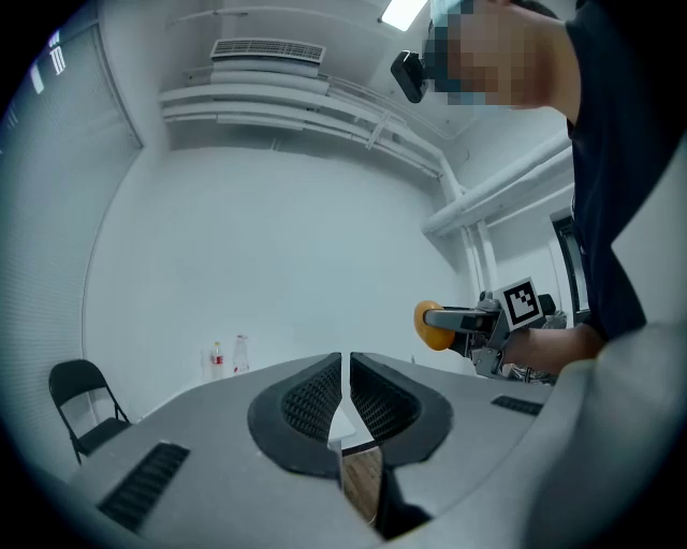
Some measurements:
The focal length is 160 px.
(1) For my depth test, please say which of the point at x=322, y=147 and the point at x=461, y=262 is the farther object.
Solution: the point at x=461, y=262
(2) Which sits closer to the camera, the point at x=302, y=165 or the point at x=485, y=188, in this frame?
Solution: the point at x=485, y=188
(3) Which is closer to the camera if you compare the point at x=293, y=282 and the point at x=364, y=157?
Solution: the point at x=293, y=282
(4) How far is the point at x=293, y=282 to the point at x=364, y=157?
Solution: around 1.76 m
